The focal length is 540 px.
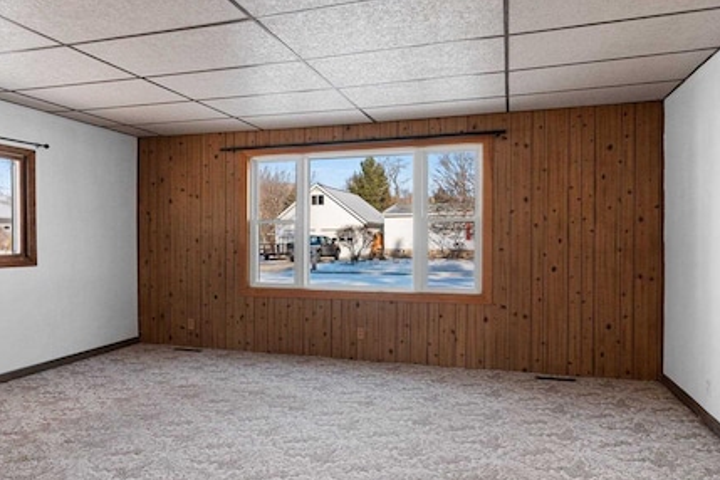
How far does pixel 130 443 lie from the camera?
313cm

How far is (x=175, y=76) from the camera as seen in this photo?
3.79 metres

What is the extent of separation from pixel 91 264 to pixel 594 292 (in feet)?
15.7

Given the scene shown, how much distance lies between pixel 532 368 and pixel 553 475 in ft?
7.02

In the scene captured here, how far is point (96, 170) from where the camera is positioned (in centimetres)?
551

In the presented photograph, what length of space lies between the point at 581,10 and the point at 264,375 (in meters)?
3.61

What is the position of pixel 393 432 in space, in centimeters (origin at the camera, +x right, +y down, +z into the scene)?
(21, 120, 334)

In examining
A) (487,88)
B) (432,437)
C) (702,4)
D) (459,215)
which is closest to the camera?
(702,4)

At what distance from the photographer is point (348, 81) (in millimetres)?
3919

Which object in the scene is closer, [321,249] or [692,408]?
[692,408]

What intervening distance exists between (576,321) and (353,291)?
207cm

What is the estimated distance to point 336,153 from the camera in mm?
5464

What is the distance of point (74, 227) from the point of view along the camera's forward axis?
5234 mm

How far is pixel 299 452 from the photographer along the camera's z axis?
119 inches

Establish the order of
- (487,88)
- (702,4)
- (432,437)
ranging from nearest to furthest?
(702,4) → (432,437) → (487,88)

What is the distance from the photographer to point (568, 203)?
15.5 feet

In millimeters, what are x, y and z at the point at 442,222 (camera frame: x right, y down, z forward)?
(783, -162, 5179)

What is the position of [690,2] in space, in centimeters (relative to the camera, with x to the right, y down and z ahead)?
(159, -114, 266)

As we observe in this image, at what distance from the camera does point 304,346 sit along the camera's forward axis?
5.51m

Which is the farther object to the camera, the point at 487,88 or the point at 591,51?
the point at 487,88

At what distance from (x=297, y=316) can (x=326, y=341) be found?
397 millimetres

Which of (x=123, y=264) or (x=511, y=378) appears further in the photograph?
(x=123, y=264)

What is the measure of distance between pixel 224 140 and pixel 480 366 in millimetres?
3497
